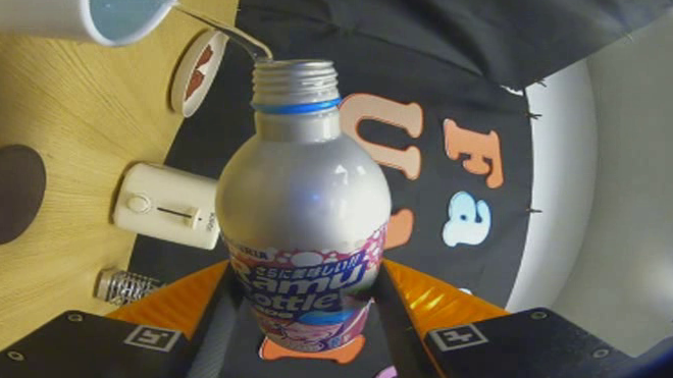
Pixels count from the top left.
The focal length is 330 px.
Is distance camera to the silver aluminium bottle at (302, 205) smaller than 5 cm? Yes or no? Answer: no
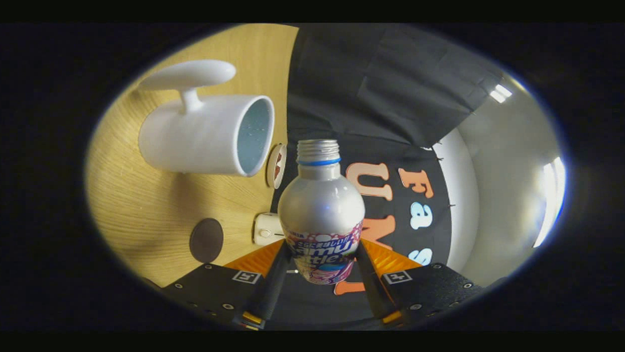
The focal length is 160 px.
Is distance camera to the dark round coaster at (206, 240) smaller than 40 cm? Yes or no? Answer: yes
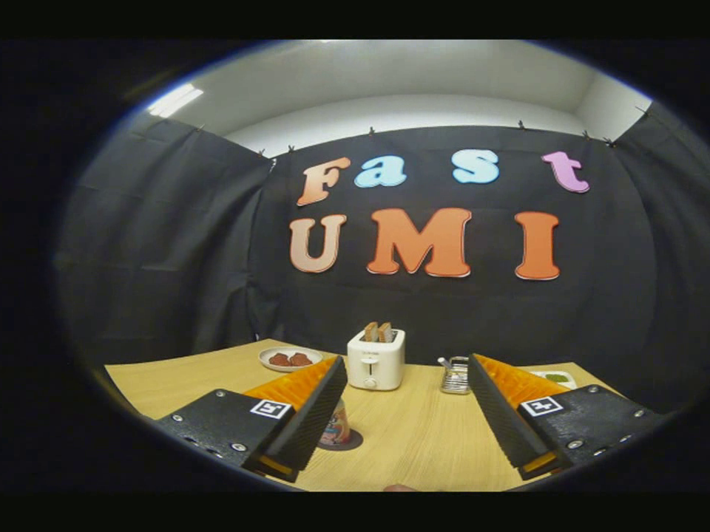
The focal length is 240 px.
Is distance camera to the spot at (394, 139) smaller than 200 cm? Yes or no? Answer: yes
